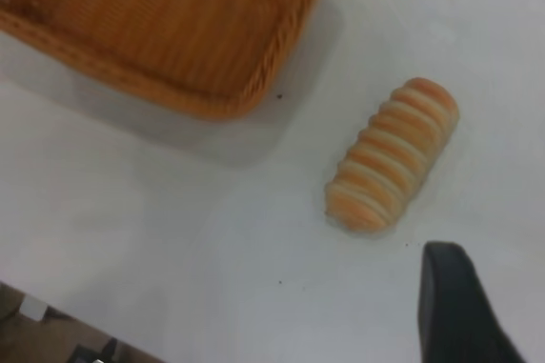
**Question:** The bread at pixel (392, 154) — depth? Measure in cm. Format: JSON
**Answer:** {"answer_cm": 45.1}

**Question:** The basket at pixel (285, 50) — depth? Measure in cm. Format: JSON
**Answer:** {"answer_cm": 45.5}

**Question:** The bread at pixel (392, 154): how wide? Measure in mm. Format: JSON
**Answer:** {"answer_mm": 63}

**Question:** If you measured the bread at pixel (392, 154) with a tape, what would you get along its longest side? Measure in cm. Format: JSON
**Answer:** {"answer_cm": 14.3}

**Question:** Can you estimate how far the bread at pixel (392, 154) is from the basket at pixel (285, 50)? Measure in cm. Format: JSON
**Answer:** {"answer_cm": 11.7}

